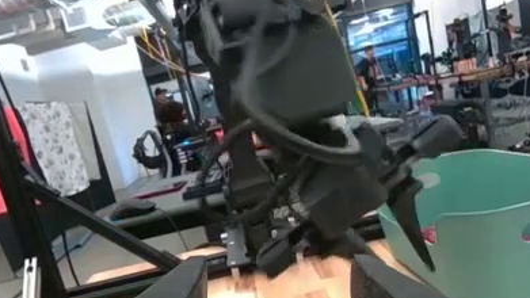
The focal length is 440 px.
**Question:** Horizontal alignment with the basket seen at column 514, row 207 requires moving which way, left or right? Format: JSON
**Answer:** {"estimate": "right"}

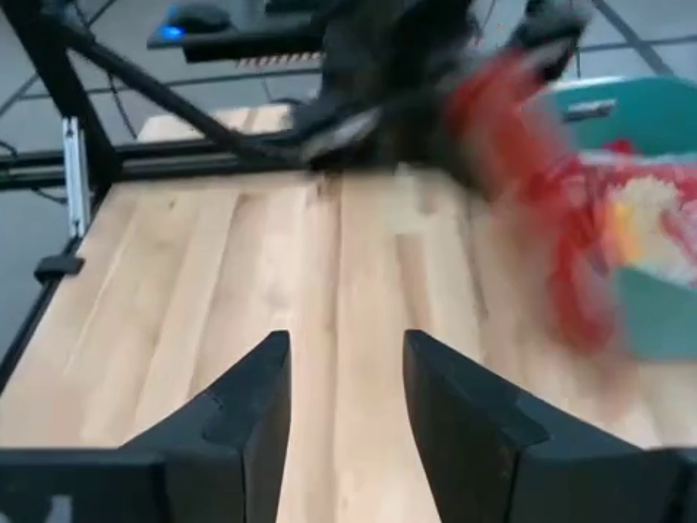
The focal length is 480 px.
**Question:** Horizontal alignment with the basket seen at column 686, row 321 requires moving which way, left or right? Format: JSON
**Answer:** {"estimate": "right"}

